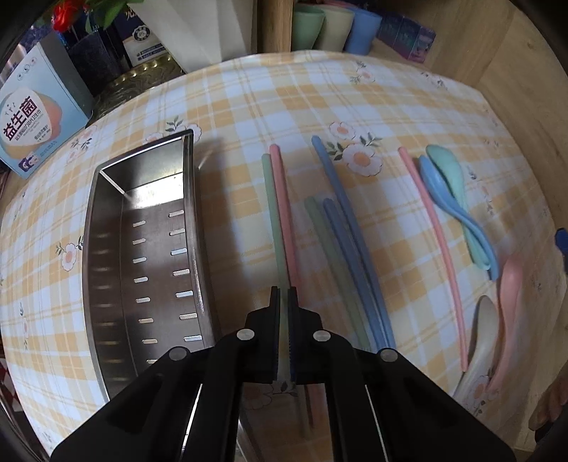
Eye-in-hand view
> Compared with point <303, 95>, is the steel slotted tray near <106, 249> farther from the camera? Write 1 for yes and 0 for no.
0
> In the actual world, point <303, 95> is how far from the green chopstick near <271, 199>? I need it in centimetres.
Roughly 14.2 centimetres
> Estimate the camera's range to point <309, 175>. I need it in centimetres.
Roughly 17.1 centimetres
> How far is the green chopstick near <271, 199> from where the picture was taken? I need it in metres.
Roughly 0.163 metres
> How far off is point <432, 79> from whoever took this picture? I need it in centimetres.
Roughly 26.5 centimetres
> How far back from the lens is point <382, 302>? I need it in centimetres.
Roughly 13.9 centimetres
